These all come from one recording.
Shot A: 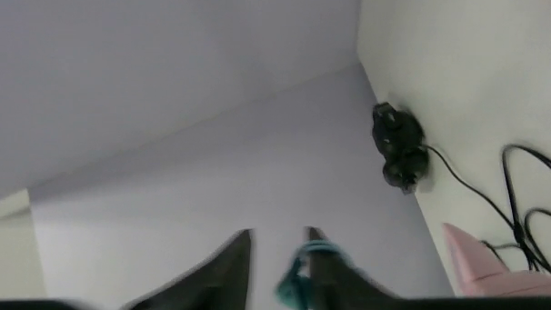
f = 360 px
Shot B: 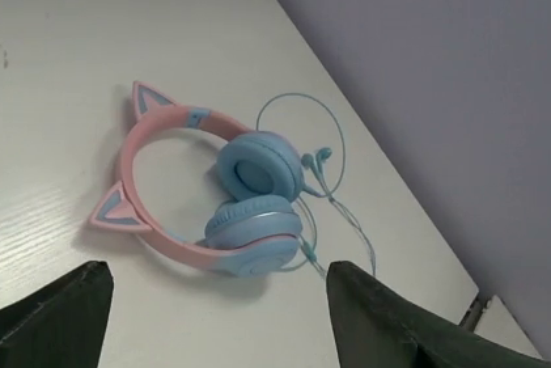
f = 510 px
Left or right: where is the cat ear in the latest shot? left
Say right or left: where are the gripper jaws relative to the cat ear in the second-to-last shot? left
